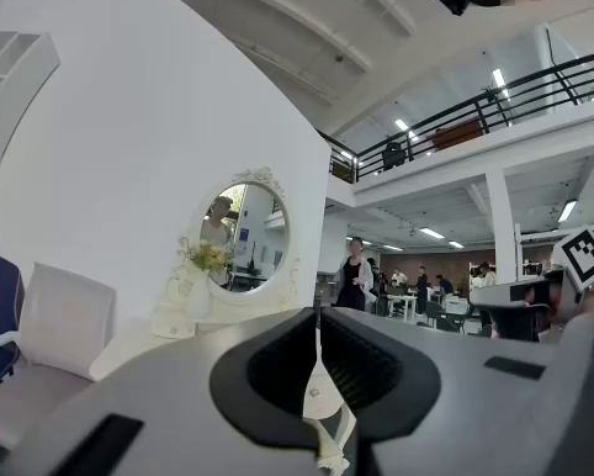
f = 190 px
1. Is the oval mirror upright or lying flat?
Upright, by the wall
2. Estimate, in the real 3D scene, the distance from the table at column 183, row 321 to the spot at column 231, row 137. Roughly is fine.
89 centimeters
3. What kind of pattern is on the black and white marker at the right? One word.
Checkered
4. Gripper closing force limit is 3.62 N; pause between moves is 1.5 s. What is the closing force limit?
The gripper's closing force limit is 3.62 N.
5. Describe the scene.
A gripper's dark jaws are in the foreground of a large, bright indoor space with white walls and an upper level with a black railing. On the left are chairs and an ornate white oval mirror with flowers in front of it. Several people and work tables are visible in the background.
